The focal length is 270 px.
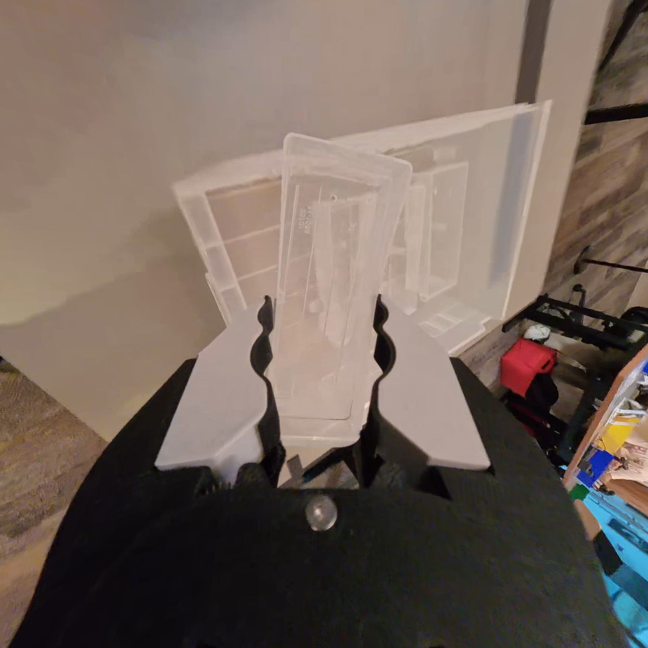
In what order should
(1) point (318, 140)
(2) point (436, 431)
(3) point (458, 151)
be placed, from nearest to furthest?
(2) point (436, 431), (1) point (318, 140), (3) point (458, 151)

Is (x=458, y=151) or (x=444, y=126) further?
(x=458, y=151)

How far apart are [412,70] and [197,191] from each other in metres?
0.243

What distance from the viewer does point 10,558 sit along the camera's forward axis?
92.7cm

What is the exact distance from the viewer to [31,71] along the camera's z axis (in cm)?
15.0

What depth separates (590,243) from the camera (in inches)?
91.19

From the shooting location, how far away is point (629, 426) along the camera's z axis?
201.5 cm

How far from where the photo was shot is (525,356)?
2.237m

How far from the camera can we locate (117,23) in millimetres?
159

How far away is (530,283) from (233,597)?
0.689 metres

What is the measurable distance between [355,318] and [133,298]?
0.608 ft

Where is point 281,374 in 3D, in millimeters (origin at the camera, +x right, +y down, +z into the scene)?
(-25, 29, 158)

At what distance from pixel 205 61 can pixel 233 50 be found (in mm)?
22

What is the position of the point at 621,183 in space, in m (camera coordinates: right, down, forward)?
(2.371, -1.116, 2.164)

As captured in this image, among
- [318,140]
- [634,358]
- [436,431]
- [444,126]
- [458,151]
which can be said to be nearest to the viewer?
[436,431]

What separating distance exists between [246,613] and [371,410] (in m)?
0.047

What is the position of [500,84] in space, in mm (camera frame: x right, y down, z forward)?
(205, -279, 317)

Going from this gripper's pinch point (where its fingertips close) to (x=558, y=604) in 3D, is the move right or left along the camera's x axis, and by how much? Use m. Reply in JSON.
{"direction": "right", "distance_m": 0.034}

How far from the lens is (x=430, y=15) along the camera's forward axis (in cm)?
24.6

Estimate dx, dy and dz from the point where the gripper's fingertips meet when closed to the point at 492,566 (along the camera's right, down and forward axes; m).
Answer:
(0.026, 0.053, -0.109)

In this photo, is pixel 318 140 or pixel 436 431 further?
pixel 318 140

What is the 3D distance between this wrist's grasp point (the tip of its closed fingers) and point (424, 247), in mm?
252

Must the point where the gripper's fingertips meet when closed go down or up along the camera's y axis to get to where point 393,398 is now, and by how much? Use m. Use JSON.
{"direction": "down", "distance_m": 0.036}

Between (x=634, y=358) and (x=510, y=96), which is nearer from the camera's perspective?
(x=510, y=96)

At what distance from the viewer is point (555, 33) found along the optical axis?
32.9 cm

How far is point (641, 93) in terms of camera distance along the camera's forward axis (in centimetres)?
176.1

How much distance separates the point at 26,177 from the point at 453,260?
0.431 metres
